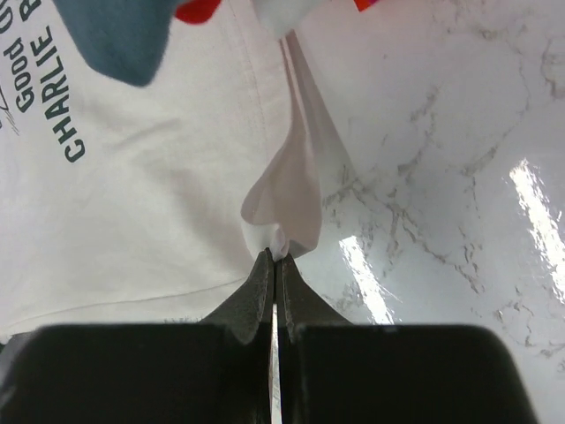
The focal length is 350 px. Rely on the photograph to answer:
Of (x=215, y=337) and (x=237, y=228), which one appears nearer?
(x=215, y=337)

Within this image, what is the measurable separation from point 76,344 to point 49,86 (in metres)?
0.313

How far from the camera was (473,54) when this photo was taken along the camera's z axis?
13.7 cm

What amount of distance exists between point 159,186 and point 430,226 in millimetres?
166

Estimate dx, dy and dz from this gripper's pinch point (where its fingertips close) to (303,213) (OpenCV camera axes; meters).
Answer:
(0.013, -0.021, 0.029)

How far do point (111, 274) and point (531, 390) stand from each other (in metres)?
0.275

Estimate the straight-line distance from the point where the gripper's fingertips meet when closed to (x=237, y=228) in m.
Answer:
0.062

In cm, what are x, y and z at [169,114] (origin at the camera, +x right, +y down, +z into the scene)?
(-6.9, -6.1, 21.4)

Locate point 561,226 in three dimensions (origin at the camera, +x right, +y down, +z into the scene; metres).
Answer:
(0.111, 0.005, 0.135)

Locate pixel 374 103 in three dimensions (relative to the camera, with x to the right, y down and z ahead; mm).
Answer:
(44, -51, 160)

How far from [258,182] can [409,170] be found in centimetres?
7.8

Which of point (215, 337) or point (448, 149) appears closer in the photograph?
point (215, 337)

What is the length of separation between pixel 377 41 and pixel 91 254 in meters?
0.261

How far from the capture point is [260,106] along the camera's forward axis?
0.185 meters

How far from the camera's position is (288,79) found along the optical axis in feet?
0.575

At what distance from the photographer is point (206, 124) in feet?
0.665

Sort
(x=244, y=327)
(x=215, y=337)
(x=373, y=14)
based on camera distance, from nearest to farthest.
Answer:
1. (x=215, y=337)
2. (x=244, y=327)
3. (x=373, y=14)

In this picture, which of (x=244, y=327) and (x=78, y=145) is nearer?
(x=244, y=327)

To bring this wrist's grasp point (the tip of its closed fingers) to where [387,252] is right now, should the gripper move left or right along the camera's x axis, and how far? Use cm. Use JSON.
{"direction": "right", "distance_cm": 5.5}

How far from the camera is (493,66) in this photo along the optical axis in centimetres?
13.5

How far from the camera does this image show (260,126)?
7.34 inches

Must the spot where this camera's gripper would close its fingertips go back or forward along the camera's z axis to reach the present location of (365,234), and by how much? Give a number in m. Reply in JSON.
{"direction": "forward", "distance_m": 0.026}

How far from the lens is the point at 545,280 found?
0.141 metres

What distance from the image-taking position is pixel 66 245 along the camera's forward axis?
0.297 meters

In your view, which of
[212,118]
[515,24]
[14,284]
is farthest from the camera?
[14,284]

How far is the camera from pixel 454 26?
0.139 meters

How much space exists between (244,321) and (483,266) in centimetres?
12.3
